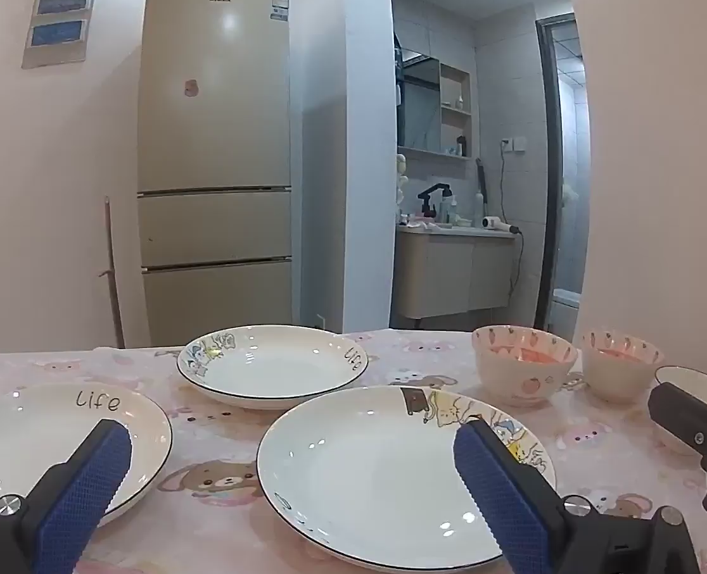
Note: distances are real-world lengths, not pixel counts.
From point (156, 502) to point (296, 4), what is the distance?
2169 mm

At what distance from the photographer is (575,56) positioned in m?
2.261

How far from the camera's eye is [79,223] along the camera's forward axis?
4.426 feet

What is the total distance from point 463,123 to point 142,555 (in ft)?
8.289

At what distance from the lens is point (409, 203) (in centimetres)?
215.0

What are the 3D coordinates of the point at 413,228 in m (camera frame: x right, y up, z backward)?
(0.265, 0.257, -1.684)

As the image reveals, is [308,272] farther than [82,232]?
Yes

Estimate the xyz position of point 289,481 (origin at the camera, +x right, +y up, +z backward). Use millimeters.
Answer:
(-38, -125, -227)

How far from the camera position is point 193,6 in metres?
0.990

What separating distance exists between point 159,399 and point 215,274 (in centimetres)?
93.8

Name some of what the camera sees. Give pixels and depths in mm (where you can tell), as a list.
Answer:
- washroom alcove (458, 261): 1842 mm
- fridge (215, 161): 1157 mm
- white bowl (699, 390)

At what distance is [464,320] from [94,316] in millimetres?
2121

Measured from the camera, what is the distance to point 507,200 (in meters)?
2.220

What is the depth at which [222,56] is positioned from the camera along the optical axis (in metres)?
1.087

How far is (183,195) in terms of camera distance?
44.51 inches

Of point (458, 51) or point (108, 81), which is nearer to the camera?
point (108, 81)

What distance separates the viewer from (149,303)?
1137 mm

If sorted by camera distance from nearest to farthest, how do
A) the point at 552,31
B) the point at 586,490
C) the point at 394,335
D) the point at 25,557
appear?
the point at 25,557, the point at 586,490, the point at 394,335, the point at 552,31
